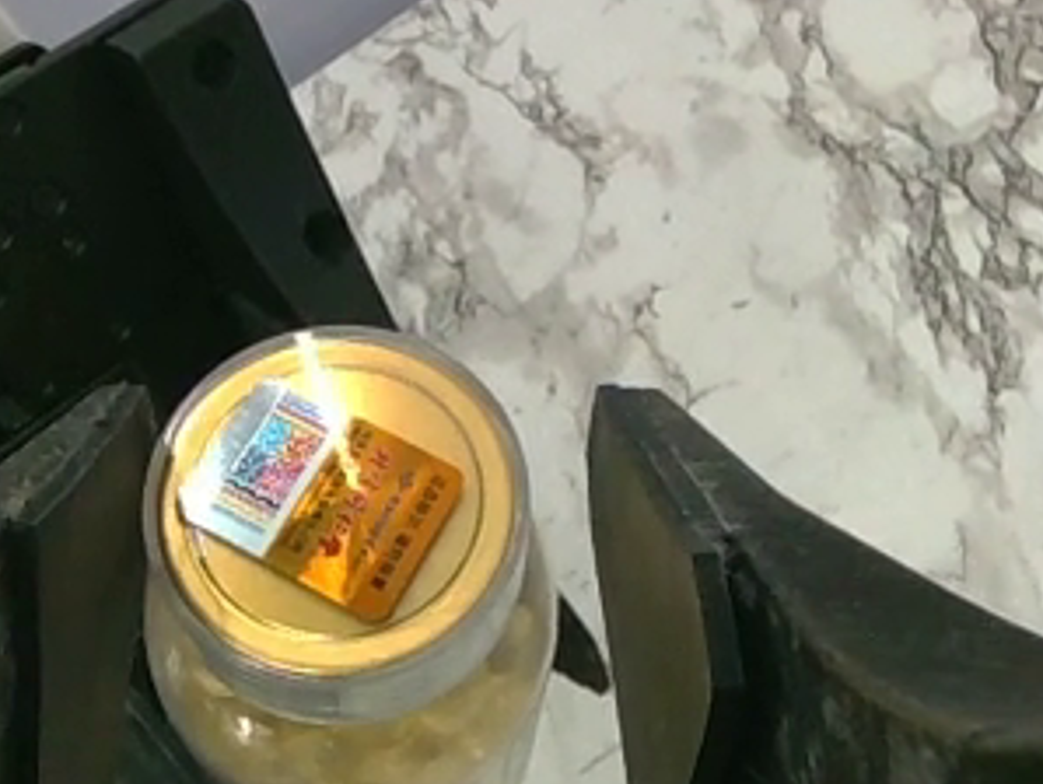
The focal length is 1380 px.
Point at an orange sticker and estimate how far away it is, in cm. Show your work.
Position in the image: (355, 540)
Endpoints: (323, 593), (412, 446)
Size in pixels = √((412 - 323)² + (593 - 446)²) = 172 px
Real size ≈ 1.7 cm
Depth = focal length × real size / size in pixels = 1380 × 1.7 / 172 = 13.6 cm
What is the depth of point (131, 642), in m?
0.130
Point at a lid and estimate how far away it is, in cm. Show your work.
Position in the image: (309, 656)
Endpoints: (337, 330), (337, 715)
Size in pixels = 715 - 330 = 385 px
Real size ≈ 4.0 cm
Depth = focal length × real size / size in pixels = 1380 × 4.0 / 385 = 14.3 cm
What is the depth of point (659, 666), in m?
0.107
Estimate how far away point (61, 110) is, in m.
0.214
